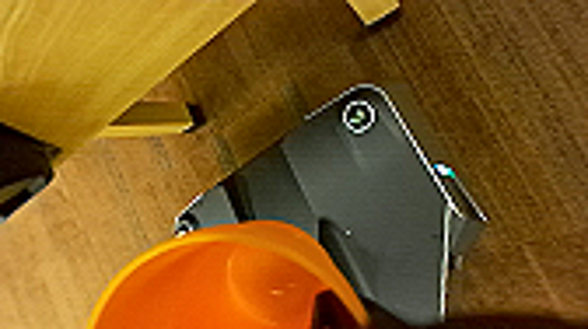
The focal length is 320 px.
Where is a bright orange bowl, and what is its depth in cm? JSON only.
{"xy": [232, 281], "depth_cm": 15.7}
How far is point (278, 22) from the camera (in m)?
0.90
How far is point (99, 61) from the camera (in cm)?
20.4
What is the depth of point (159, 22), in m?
0.19
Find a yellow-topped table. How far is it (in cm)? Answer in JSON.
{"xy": [96, 61], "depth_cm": 20.2}
